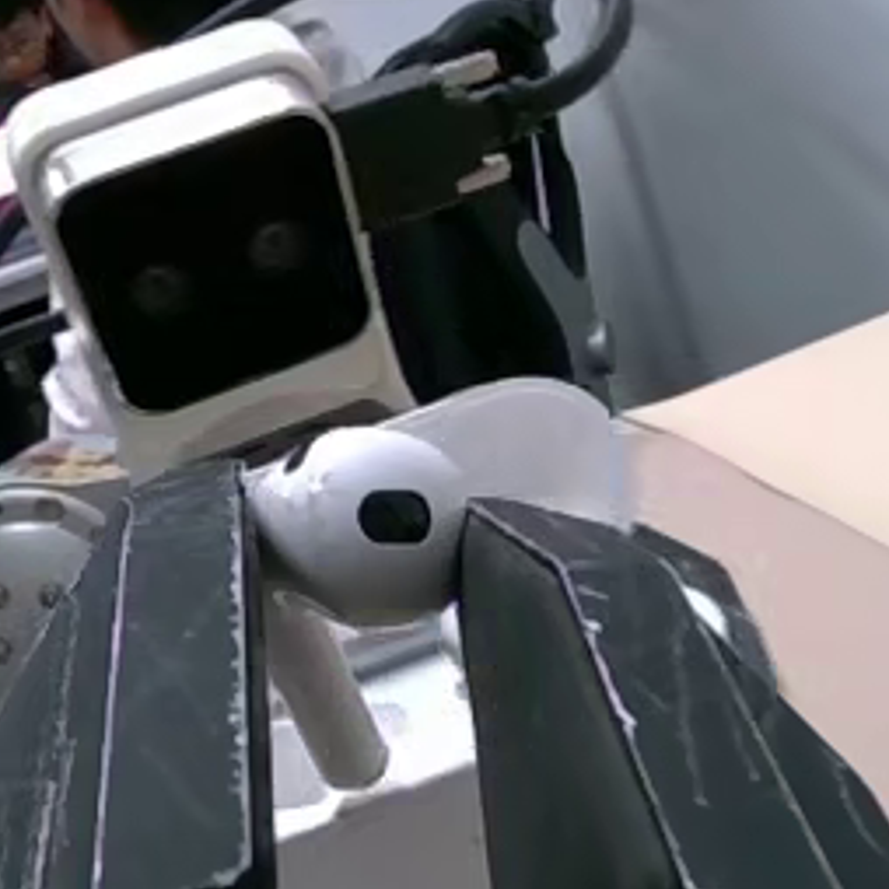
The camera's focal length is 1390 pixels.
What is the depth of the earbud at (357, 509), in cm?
10.6
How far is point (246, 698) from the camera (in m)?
0.069
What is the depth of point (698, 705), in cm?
6.9
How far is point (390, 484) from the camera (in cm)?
10.1
